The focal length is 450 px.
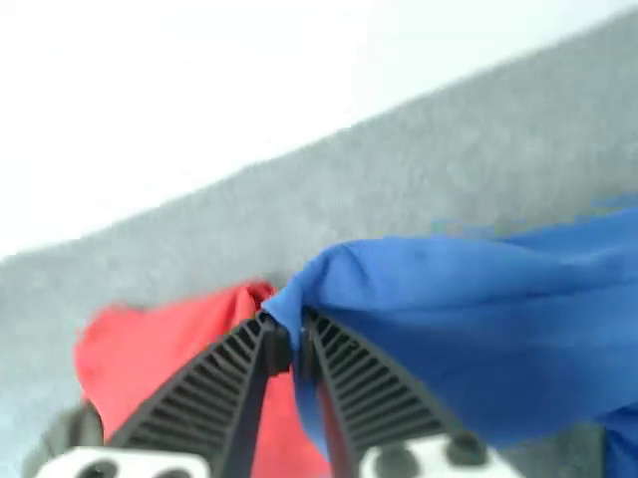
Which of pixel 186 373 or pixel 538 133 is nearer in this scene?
pixel 186 373

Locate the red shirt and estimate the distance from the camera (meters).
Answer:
[169,349], 0.357 meters

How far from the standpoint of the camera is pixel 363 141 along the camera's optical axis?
1.576 ft

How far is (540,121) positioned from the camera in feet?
1.40

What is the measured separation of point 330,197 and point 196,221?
155mm

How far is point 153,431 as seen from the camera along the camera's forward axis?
0.08 metres

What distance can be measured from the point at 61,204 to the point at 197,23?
27.4cm

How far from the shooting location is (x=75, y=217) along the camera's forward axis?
535mm

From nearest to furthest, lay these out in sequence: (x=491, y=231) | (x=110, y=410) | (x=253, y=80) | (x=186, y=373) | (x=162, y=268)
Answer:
(x=186, y=373) < (x=110, y=410) < (x=491, y=231) < (x=253, y=80) < (x=162, y=268)

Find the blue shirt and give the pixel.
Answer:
(469, 299)

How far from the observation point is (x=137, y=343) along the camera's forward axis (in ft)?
1.30

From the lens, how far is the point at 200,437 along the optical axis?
81mm

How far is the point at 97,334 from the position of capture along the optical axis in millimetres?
434

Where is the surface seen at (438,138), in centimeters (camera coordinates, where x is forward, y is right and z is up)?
(45.3, 12.1, 10.2)

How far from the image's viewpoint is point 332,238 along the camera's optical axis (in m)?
0.44

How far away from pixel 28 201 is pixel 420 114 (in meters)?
0.44

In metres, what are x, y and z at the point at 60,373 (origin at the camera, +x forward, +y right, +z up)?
(0.460, -0.262, -0.136)

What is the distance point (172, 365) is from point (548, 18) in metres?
0.47

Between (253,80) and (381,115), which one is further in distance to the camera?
(381,115)
